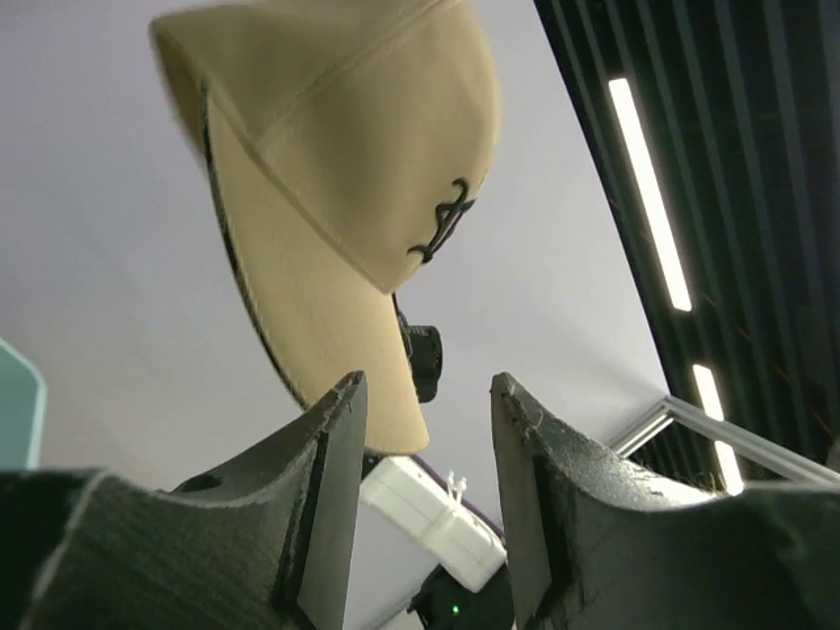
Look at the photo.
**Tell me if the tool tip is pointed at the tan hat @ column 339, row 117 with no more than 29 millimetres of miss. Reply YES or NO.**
NO

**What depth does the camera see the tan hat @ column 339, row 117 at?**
186 millimetres

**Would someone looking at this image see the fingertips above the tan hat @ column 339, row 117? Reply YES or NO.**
NO

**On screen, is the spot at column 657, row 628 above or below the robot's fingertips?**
below

